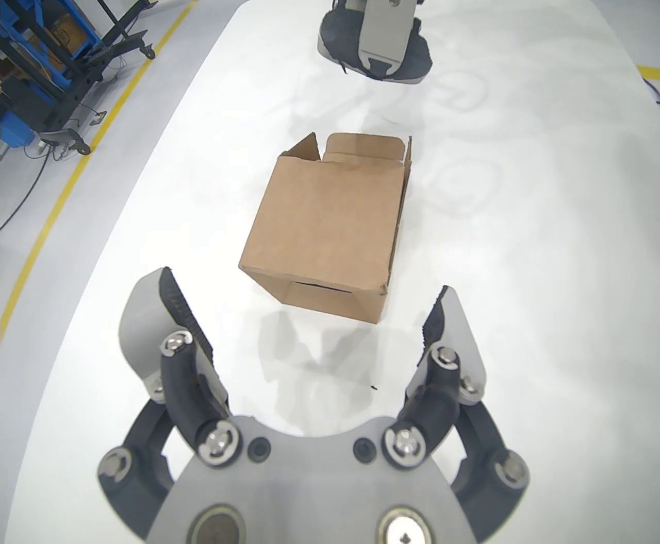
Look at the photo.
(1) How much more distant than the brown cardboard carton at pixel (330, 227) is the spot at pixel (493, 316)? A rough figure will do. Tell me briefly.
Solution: I'd say 5 cm.
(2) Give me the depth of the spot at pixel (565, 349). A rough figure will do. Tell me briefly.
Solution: 16 cm, roughly.
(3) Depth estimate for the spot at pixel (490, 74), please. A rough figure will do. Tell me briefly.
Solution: Around 26 cm.
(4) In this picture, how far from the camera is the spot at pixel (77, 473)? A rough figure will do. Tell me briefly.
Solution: 18 cm or so.
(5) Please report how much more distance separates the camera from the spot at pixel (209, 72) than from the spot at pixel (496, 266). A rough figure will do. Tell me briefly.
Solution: Roughly 17 cm.
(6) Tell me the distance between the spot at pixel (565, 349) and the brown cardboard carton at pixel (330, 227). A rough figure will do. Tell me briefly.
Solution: It comes to 19 cm.
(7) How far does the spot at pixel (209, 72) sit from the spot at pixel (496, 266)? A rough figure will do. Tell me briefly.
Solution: Approximately 45 cm.
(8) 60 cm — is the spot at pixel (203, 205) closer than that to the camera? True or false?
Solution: True
